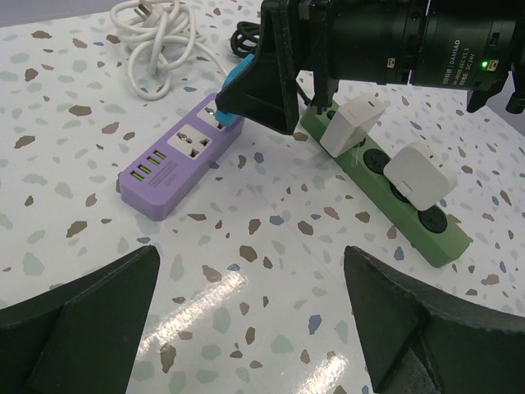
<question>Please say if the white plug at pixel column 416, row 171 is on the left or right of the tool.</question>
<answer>I'm going with right.</answer>
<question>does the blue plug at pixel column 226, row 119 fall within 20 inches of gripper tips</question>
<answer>Yes</answer>
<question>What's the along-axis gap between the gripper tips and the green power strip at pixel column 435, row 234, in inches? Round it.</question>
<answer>It's 5 inches.</answer>
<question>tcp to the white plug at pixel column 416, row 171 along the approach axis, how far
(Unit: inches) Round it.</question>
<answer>6 inches more.</answer>
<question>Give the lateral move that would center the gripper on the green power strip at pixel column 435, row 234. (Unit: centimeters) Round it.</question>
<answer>I'd say 19 centimeters right.</answer>
